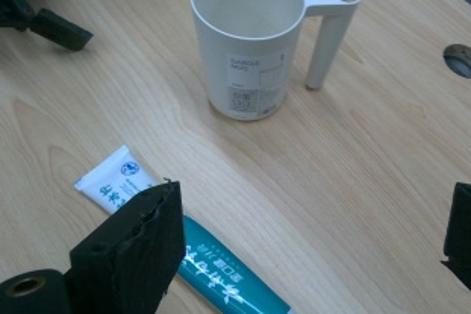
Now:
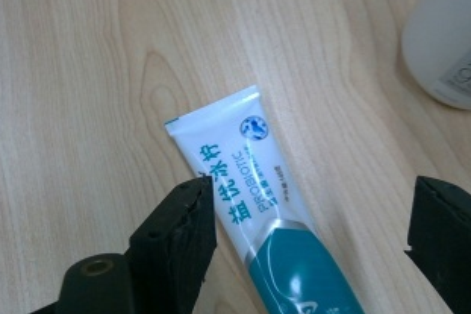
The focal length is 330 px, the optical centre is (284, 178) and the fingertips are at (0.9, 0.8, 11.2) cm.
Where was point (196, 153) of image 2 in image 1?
[98, 194]
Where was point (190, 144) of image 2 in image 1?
[93, 190]
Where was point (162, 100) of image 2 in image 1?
[68, 173]
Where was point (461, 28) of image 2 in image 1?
[218, 82]
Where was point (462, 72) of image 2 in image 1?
[234, 101]
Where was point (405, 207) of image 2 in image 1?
[244, 190]
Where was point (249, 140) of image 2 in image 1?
[128, 175]
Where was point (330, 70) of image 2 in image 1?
[170, 123]
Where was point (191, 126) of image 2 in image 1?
[91, 180]
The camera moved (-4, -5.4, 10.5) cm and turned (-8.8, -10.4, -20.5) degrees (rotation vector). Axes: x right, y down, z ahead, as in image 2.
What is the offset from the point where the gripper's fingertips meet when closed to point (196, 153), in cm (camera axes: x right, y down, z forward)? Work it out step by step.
In image 1: (98, 194)
Lens distortion: small
With the camera's turn undone = (98, 194) rotated by (8.8, 10.4, 20.5) degrees = (181, 93)
Parallax in y = 93 − 153 = -60 px
Pixels from centre = 93 − 178 = -85 px
Depth = (focal length × move down − pixels from centre × move ahead) / parallax = (330 × (-5.4) − (-85) × 10.5) / (-60) = (-1782 − (-892.5)) / (-60) = -889.5 / (-60) = 14.8 cm
Right of the camera = (x − centre x) × depth / focal length = (196 − 284) × 14.8 / 330 = -3.9 cm
Down from the camera = (y − centre y) × depth / focal length = (153 − 178) × 14.8 / 330 = -1.1 cm
From the fingertips = (right, down, depth) − fingertips = (-3.9, -1.1, 14.8) − (0.9, 0.8, 11.2) = (-4.8, -1.9, 3.6) cm
Is that point where the fingertips would close? no
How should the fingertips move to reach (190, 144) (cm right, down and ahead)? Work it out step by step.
In image 1: (93, 190)
Lens distortion: small
With the camera's turn undone = (93, 190) rotated by (8.8, 10.4, 20.5) degrees = (178, 88)
Parallax in y = 88 − 144 = -56 px
Pixels from centre = 88 − 178 = -90 px
Depth = (focal length × move down − pixels from centre × move ahead) / parallax = (330 × (-5.4) − (-90) × 10.5) / (-56) = (-1782 − (-945)) / (-56) = -837 / (-56) = 14.9 cm
Right of the camera = (x − centre x) × depth / focal length = (190 − 284) × 14.9 / 330 = -4.2 cm
Down from the camera = (y − centre y) × depth / focal length = (144 − 178) × 14.9 / 330 = -1.5 cm
From the fingertips = (right, down, depth) − fingertips = (-4.2, -1.5, 14.9) − (0.9, 0.8, 11.2) = (-5.1, -2.3, 3.7) cm
Is that point where the fingertips would close? no
